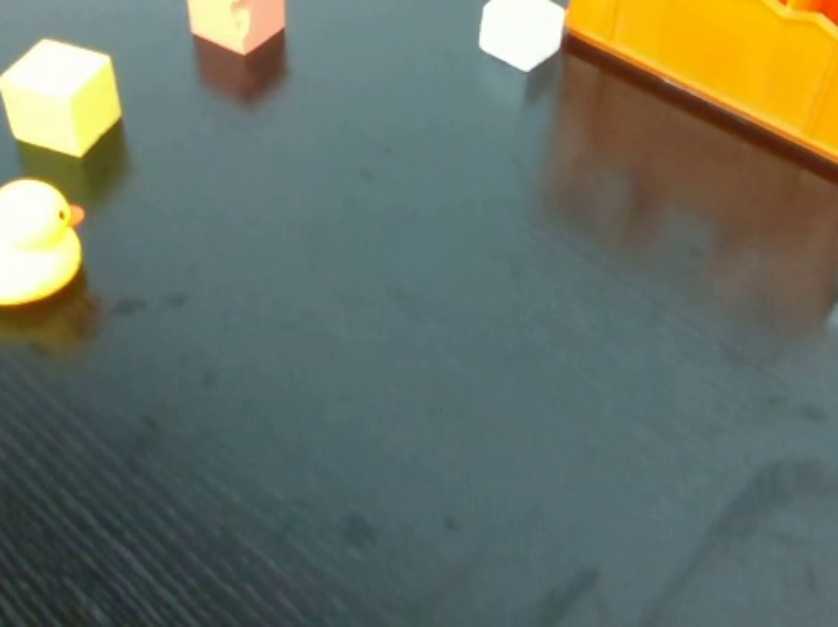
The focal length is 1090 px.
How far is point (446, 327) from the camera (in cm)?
46.2
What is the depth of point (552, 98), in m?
0.588
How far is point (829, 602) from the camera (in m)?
0.393
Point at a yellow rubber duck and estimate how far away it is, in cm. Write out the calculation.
Location: (17, 247)
Opposite edges: (18, 179), (18, 307)
Span in pixels = 307 - 179 = 128 px
True span ≈ 5.1 cm
Distance from the camera = focal length · true span / span in pixels = 1090 · 5.1 / 128 = 43.4 cm
